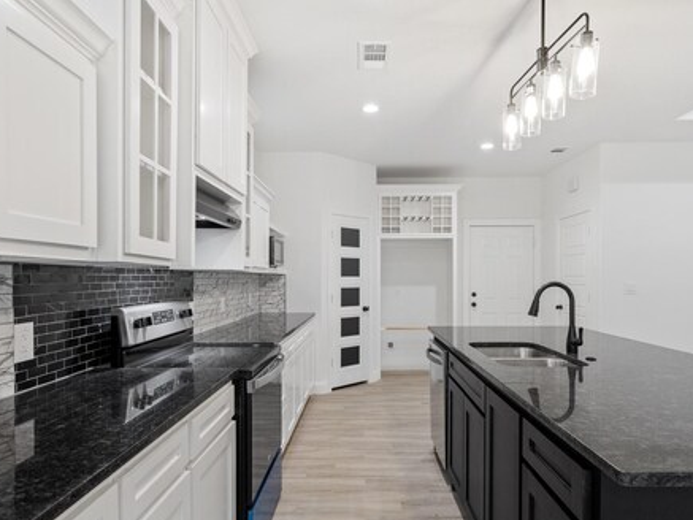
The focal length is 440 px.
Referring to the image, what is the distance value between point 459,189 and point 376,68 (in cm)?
318

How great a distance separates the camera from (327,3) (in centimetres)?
239

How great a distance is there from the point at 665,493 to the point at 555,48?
2.73 metres

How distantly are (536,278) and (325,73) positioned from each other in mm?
4381

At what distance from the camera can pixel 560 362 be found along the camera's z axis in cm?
210

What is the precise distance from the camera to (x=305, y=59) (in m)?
2.99

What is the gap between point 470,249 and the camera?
6237 mm

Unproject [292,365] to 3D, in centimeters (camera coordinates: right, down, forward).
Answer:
(-41, 82, 336)

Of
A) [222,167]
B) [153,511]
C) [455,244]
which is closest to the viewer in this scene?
[153,511]

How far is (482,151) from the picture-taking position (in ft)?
16.8

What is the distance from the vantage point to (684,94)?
3510 millimetres

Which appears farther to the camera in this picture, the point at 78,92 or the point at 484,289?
the point at 484,289

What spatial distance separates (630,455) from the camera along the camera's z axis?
91cm

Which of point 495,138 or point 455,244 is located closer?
point 495,138

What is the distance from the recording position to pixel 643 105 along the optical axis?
373 centimetres

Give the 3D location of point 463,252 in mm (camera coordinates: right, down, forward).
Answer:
(1666, -90, 6224)

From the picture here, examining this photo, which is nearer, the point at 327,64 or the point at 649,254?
the point at 327,64

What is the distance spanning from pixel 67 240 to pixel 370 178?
15.1 feet

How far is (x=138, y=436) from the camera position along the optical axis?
1.10m

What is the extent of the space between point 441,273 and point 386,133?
249cm

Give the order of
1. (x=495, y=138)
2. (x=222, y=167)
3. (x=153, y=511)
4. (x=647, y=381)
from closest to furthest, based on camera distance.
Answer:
(x=153, y=511) < (x=647, y=381) < (x=222, y=167) < (x=495, y=138)

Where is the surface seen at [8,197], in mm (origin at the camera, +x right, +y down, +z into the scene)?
(-781, -142, 1053)

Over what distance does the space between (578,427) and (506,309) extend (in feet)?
17.5
